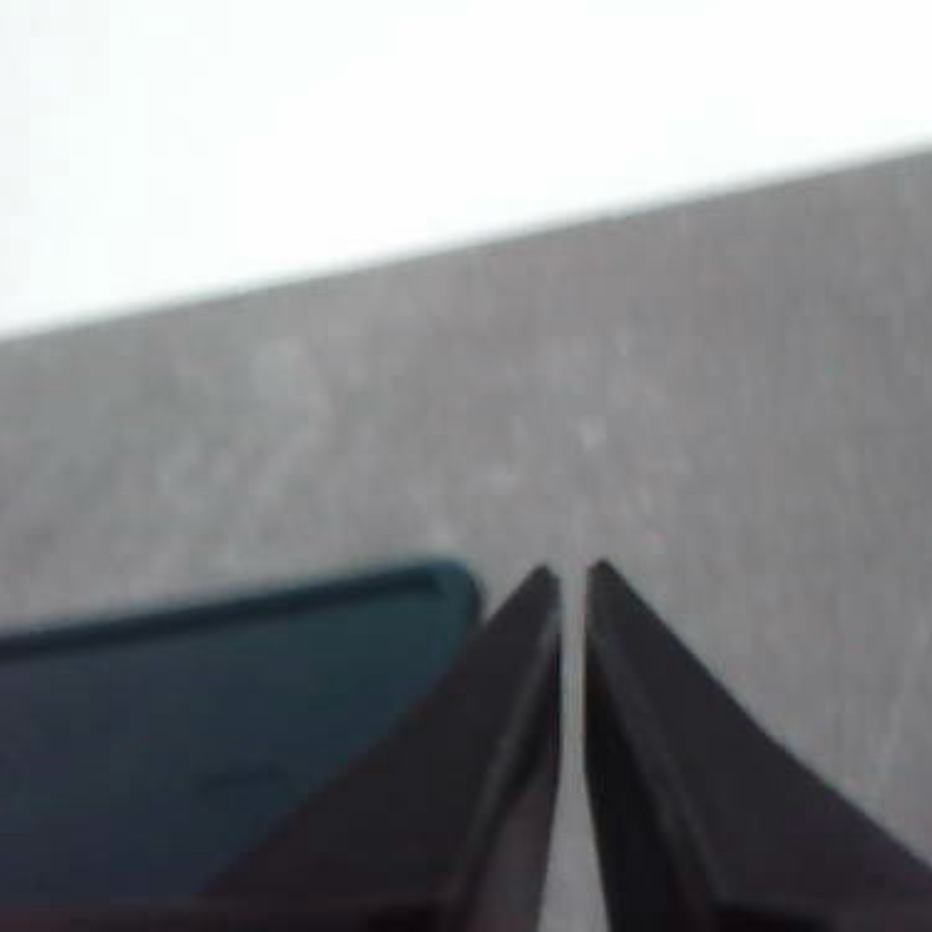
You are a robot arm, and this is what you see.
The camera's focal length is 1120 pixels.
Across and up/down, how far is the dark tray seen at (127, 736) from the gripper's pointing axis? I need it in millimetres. 153 mm to the left; 201 mm down.
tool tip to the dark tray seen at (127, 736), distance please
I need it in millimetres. 329 mm.
